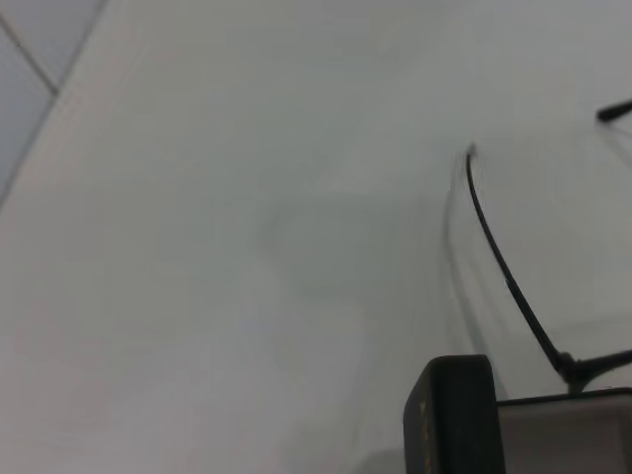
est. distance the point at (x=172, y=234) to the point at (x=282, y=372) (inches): 4.3
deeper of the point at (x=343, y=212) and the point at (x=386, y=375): point at (x=343, y=212)
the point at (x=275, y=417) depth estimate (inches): 12.7
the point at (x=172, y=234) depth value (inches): 15.3
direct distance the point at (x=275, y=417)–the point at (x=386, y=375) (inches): 2.2
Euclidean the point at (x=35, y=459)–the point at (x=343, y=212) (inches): 7.9
